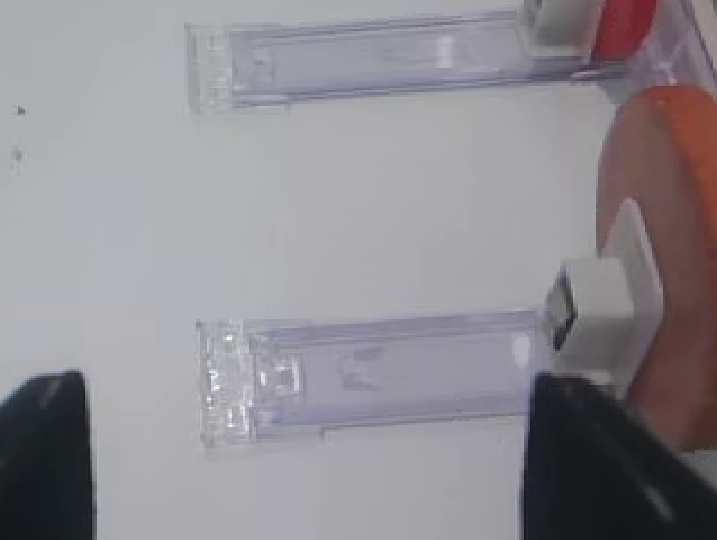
Which is the more faraway one, the spot at pixel x=684, y=480 or the spot at pixel x=518, y=181?
the spot at pixel x=518, y=181
If I'm looking through this camera, how far away is the spot at pixel x=207, y=124 (centimeters)?
39.0 cm
Is the spot at pixel x=5, y=223 less than 20 cm away from where the picture was taken?
no
So how far away from us is the spot at pixel x=500, y=201 in this picture (centimeters)?
37.7 cm
Tell me how far into the scene the spot at pixel x=592, y=210 sits, measured from the camera. Report lengths in centimeters.
37.6 cm
